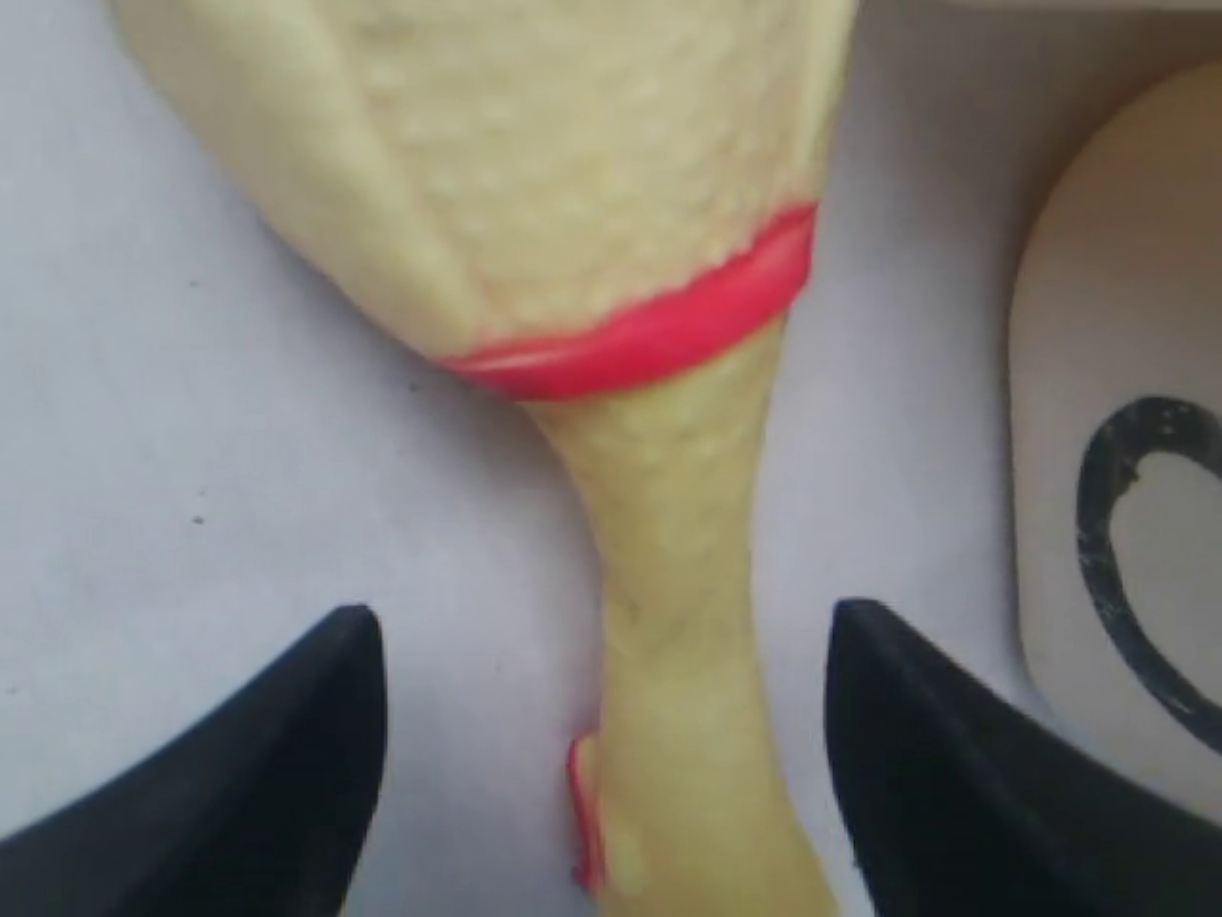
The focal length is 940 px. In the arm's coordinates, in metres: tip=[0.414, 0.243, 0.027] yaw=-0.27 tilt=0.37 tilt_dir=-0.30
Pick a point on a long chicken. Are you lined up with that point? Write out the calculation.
Long chicken: pixel (631, 230)
Where the gripper would land: (504, 510)
Gap right in the picture ~ -0.001 m
Gap up in the picture ~ 0.057 m
Picture right, in the arm's axes = (cos(yaw), sin(yaw)) = (cos(-0.27), sin(-0.27)) = (0.964, -0.267)
Picture up, in the arm's axes = (-sin(yaw), cos(yaw)) = (0.267, 0.964)
Move = gap right * picture right + gap up * picture up = -0.001 * (0.964, -0.267) + 0.057 * (0.267, 0.964) = (0.014, 0.055) m
Goal = tip + move = (0.414, 0.243) + (0.014, 0.055) = (0.428, 0.298) m
Length of the move = sqrt(0.014**2 + 0.055**2) = 0.057 m
Lined up (within 0.02 m)? 0.057 >= 0.02, so no
